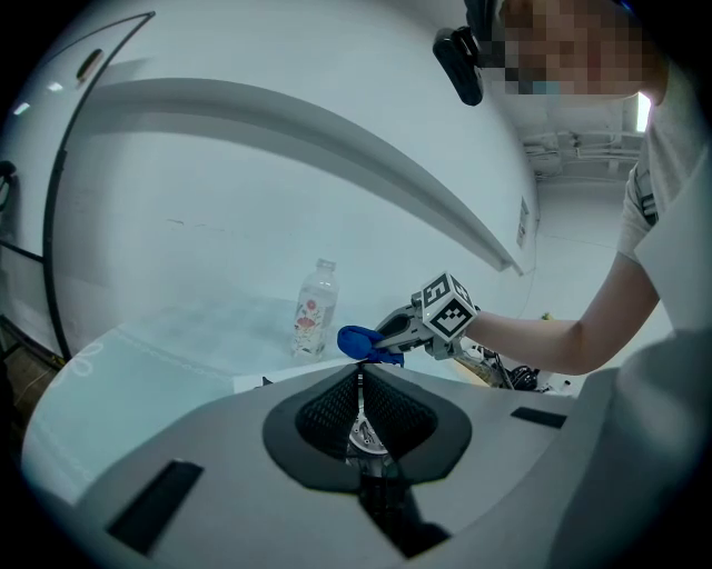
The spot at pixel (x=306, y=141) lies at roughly 55 centimetres from the camera.
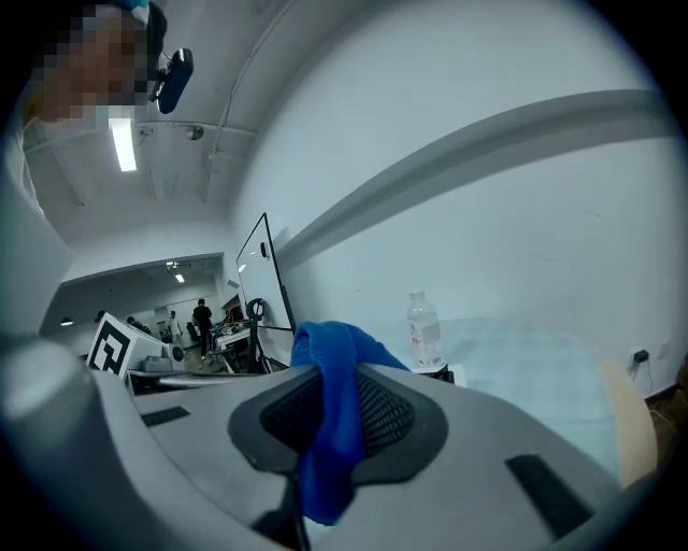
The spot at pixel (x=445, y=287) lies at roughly 68 centimetres from the camera.
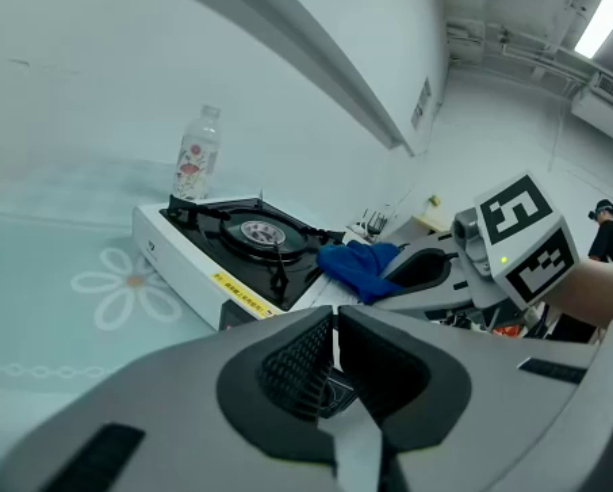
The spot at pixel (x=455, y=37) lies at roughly 126 centimetres from the camera.
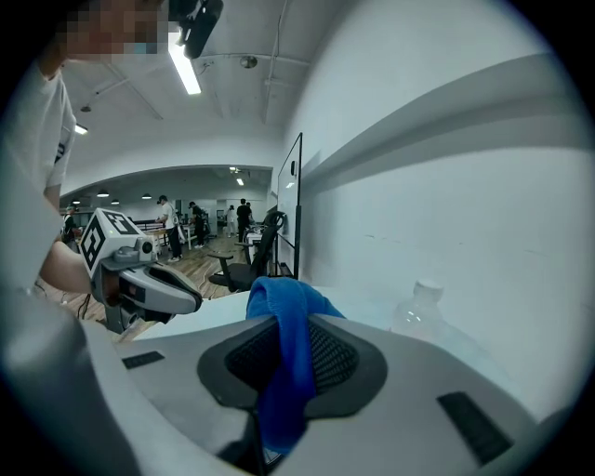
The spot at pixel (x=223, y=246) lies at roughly 339 centimetres from the camera.
